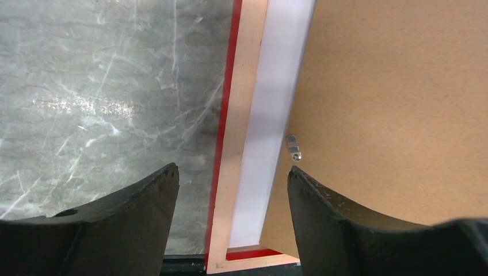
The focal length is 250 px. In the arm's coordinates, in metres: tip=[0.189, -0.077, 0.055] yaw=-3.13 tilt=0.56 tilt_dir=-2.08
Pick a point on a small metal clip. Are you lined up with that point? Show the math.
Small metal clip: pixel (292, 141)
Going straight down, the gripper lands at: (220, 145)
Gap right in the image ≈ 0.057 m
Gap up in the image ≈ -0.004 m
Image right, in the arm's axes = (cos(yaw), sin(yaw)) = (cos(-3.13), sin(-3.13)) = (-1.000, -0.012)
Image up, in the arm's axes = (-sin(yaw), cos(yaw)) = (0.012, -1.000)
Move = gap right × image right + gap up × image up = 0.057 × (-1.000, -0.012) + (-0.004) × (0.012, -1.000) = (-0.057, 0.003) m
Target = tip + move = (0.189, -0.077) + (-0.057, 0.003) = (0.132, -0.074) m
Length of the move = √((-0.057)² + 0.003²) = 0.057 m
Lined up (within 0.02 m)? 0.057 ≥ 0.02, so no
